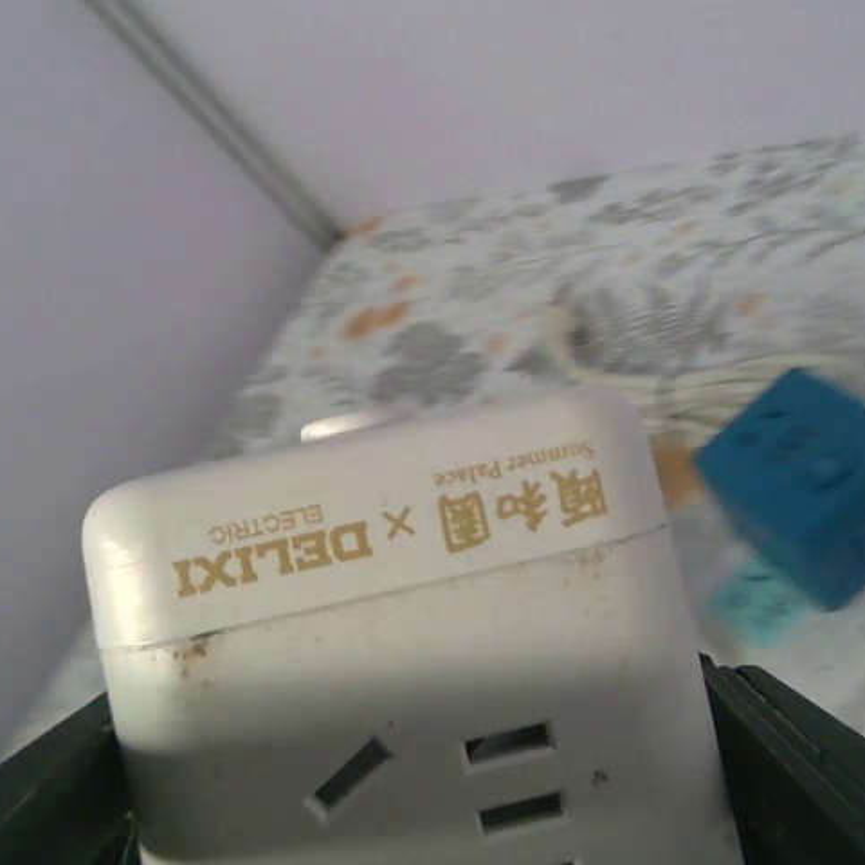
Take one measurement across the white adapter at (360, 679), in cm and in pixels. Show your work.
Real size ≈ 5.5 cm
Opposite edges: (114, 726), (690, 618)
Size in the image = √((690 − 114)² + (726 − 618)²) = 586 px
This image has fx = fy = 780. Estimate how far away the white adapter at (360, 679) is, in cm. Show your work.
Distance = focal length × real size / size in the image = 780 × 5.5 / 586 = 7.3 cm
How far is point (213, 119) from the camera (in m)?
0.766
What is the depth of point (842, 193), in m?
0.464
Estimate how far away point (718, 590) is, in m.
0.335
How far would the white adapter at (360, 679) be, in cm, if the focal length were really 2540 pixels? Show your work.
Distance = focal length × real size / size in the image = 2540 × 5.5 / 586 = 23.8 cm
